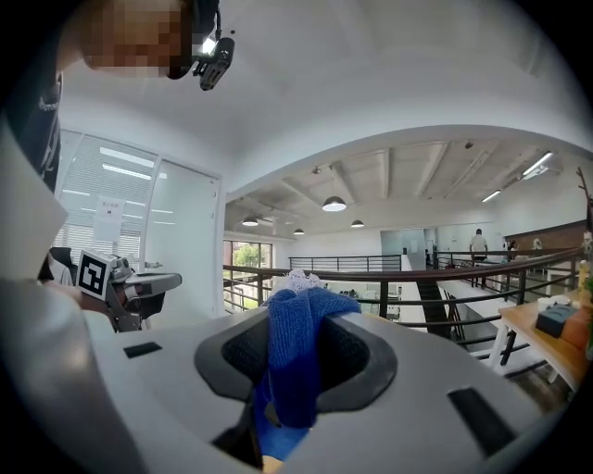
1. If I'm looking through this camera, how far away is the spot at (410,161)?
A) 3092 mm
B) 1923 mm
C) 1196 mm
A)
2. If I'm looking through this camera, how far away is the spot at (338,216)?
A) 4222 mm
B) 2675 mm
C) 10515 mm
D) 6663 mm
D)
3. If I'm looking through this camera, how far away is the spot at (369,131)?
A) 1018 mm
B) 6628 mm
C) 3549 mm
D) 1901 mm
A)
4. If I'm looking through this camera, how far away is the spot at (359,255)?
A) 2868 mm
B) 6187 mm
B)
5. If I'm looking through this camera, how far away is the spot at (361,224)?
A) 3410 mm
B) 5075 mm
B)
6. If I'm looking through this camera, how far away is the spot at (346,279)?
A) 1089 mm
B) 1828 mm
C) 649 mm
A)
